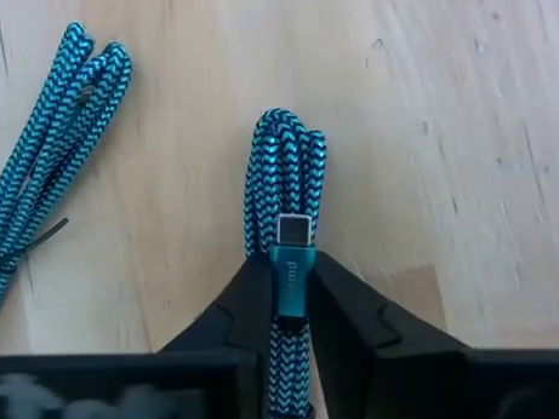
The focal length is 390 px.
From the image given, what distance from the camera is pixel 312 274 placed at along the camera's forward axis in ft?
0.316

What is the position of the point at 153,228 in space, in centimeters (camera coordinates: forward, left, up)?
(12.0, 3.9, -0.6)

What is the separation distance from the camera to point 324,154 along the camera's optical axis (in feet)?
0.344

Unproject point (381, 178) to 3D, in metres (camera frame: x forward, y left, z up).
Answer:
(0.107, -0.027, 0.008)

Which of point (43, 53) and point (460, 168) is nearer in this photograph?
point (460, 168)

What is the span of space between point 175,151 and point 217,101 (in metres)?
0.020

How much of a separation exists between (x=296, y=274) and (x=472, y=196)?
49 millimetres

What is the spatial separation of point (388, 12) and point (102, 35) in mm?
87

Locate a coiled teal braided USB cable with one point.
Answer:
(285, 160)

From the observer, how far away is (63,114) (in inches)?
4.37

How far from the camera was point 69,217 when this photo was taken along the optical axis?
0.126 meters

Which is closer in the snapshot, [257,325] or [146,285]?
[257,325]

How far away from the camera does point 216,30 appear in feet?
0.375

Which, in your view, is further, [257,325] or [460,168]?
[460,168]

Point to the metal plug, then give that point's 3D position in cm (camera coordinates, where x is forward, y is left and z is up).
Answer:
(294, 281), at (9.8, -0.3, -1.8)

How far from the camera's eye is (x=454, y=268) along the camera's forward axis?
0.344 feet

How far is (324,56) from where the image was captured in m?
0.109

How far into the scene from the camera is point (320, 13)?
109mm

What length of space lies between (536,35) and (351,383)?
94 millimetres
